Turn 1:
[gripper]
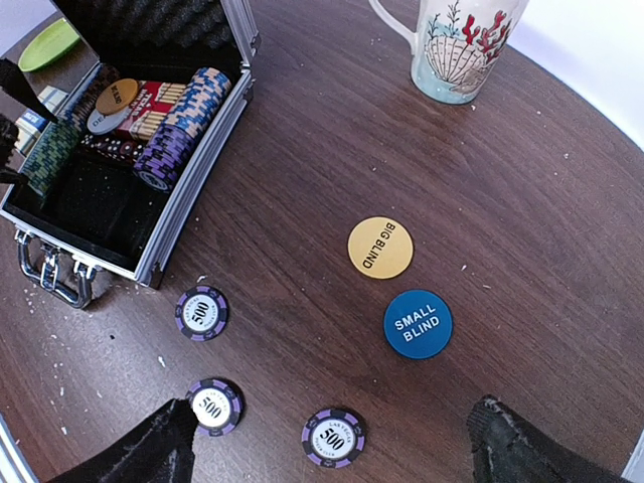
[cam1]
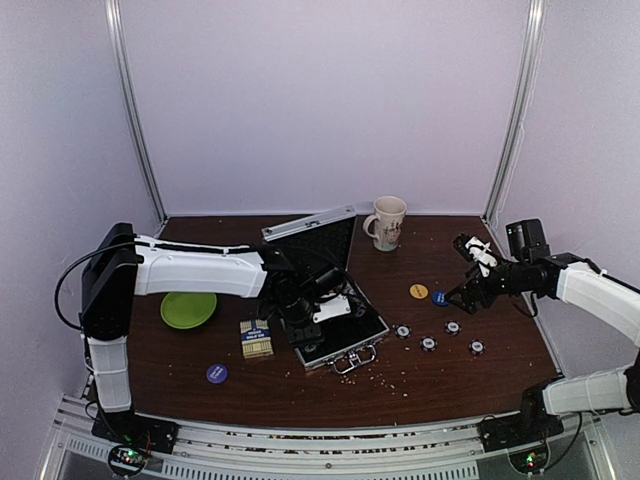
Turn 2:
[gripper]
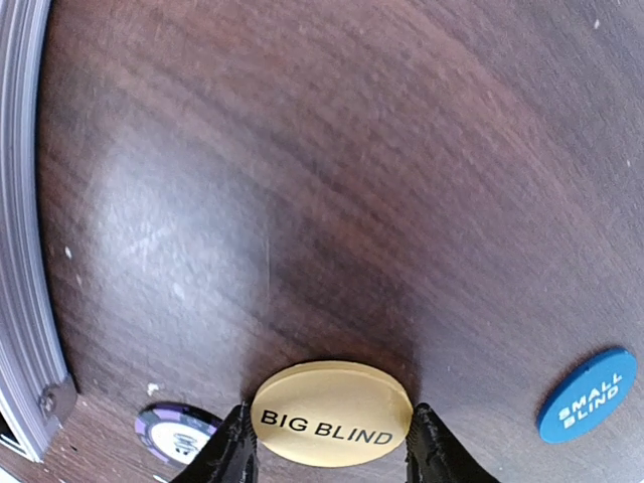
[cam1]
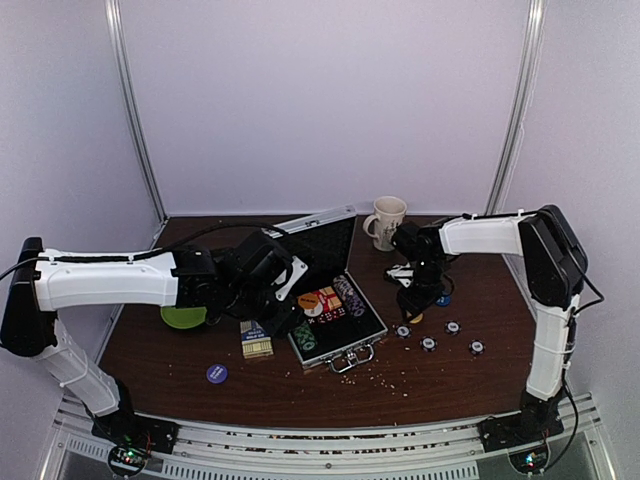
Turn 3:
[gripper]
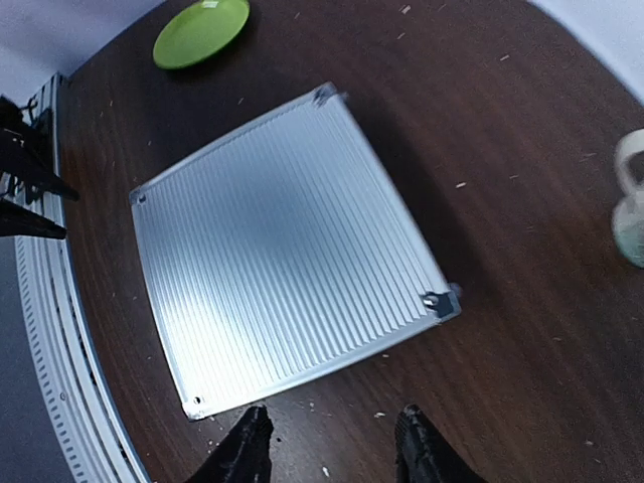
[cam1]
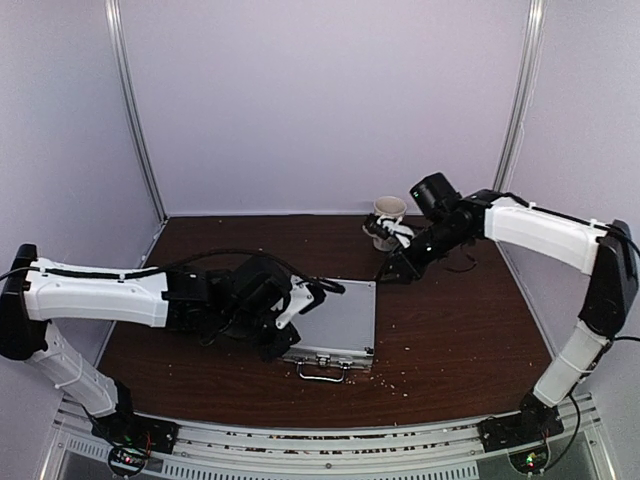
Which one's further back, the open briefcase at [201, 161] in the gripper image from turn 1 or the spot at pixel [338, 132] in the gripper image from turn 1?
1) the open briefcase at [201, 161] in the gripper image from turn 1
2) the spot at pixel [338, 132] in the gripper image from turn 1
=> 2)
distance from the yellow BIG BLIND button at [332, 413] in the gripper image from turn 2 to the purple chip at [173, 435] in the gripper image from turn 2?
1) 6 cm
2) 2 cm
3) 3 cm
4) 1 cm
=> 1)
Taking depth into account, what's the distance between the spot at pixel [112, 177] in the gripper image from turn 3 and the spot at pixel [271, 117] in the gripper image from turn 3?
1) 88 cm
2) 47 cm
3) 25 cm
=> 3)
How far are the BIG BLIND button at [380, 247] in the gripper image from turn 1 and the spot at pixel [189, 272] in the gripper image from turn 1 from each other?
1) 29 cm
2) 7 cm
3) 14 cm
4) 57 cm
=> 3)
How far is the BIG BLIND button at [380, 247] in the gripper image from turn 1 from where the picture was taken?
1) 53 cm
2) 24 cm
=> 2)
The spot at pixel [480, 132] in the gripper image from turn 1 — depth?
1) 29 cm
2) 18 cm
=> 1)
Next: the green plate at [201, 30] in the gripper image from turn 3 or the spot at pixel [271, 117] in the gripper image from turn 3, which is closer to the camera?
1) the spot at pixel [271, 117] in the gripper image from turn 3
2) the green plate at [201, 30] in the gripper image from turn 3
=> 1)
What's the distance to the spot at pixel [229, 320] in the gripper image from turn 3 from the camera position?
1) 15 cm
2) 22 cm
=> 2)
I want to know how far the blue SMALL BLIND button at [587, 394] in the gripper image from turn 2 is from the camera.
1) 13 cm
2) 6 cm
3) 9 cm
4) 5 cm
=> 3)
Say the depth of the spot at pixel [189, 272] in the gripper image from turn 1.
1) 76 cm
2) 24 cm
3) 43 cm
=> 2)
